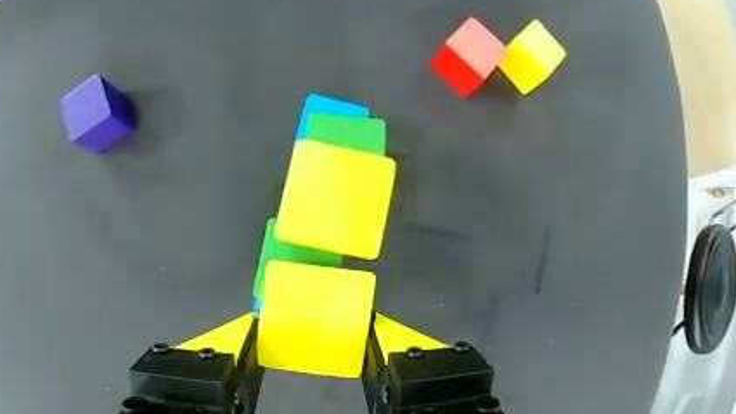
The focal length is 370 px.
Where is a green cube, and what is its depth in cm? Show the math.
Location: (350, 132)
Edges: (308, 122), (384, 138)
Size in pixels = sqrt((384 - 308)^2 + (138 - 122)^2) = 78 px
Actual size: about 3.1 cm
Distance = focal length * actual size / size in pixels = 370 * 3.1 / 78 = 14.7 cm
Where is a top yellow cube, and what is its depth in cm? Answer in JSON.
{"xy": [534, 54], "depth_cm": 18.3}
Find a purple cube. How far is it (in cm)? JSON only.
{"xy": [99, 118], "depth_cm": 16.5}
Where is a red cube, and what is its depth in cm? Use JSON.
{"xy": [473, 51], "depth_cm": 18.1}
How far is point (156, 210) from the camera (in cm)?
18.8
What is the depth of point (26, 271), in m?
0.177
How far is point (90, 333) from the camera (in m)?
0.174
